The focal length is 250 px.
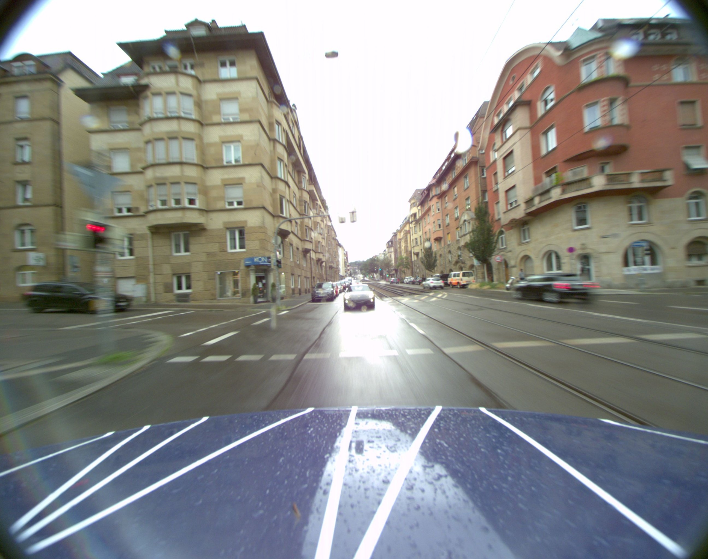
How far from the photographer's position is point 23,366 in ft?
16.6

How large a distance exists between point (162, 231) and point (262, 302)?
29.4 feet

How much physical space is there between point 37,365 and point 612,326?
13910mm

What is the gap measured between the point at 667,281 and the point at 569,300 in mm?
15050

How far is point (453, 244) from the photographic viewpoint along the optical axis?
42.1 metres

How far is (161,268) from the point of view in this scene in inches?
721

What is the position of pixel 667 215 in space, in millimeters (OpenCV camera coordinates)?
(22426, -4803, 17861)

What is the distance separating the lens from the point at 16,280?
60.7 ft

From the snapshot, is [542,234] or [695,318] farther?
[542,234]

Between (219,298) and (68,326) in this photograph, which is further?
(219,298)

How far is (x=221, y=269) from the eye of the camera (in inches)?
718

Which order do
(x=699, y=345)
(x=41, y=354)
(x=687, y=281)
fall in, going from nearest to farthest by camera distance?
1. (x=699, y=345)
2. (x=41, y=354)
3. (x=687, y=281)

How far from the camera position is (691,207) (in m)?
18.2

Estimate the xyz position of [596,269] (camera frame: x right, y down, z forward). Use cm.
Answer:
(1754, -90, 1805)

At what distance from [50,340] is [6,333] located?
3.50 meters

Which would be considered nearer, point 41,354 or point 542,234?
point 41,354

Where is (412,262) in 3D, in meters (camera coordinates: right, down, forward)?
(17.28, -6.17, 75.95)

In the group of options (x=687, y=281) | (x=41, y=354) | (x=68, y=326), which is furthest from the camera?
(x=687, y=281)

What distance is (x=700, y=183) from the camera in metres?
17.8

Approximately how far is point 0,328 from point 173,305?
8.18 meters

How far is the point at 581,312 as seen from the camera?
32.4 ft

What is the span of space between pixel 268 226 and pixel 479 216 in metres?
20.1

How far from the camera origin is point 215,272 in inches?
719
